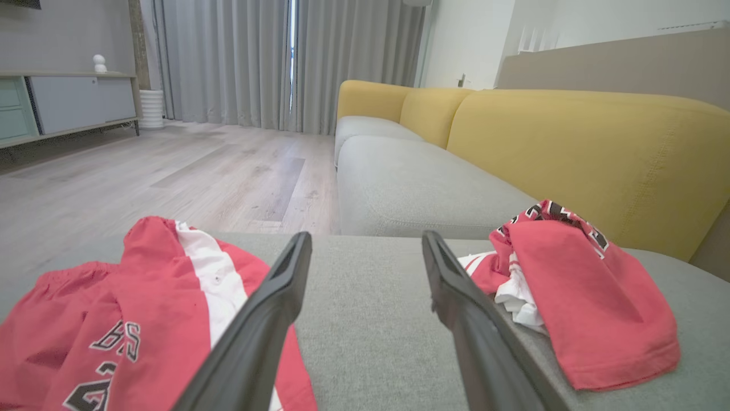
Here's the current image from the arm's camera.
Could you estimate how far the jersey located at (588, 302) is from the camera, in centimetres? About 27.8 centimetres.
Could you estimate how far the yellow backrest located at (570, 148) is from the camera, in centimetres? About 79.3 centimetres.
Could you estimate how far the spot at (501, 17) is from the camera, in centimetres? About 168.1 centimetres.
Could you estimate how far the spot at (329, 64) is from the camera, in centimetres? About 323.1 centimetres.
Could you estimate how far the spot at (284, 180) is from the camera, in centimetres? About 175.8 centimetres.
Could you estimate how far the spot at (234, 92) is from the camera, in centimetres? About 324.8 centimetres.
